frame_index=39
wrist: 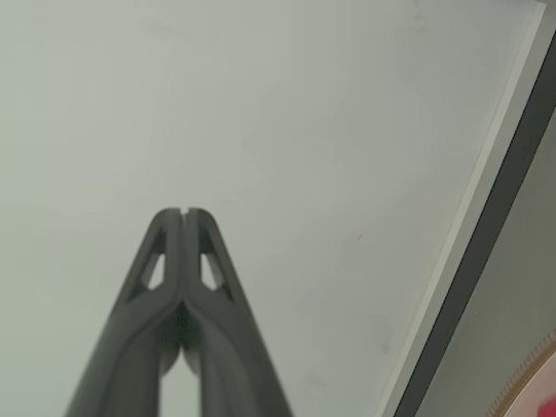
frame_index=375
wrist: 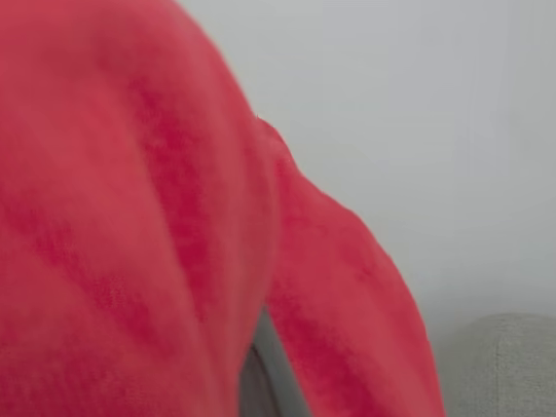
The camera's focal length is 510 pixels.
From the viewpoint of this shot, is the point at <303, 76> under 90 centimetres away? yep
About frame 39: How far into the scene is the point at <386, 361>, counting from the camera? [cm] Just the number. 80.9
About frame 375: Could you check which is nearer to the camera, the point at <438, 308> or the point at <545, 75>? point at <545, 75>
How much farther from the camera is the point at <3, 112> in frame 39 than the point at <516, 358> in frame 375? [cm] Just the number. 10.0
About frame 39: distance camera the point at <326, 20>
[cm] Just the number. 54.2
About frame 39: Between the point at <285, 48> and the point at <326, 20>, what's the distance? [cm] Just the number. 5.2
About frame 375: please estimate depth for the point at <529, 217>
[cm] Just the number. 54.4
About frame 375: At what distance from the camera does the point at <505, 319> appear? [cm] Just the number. 46.2
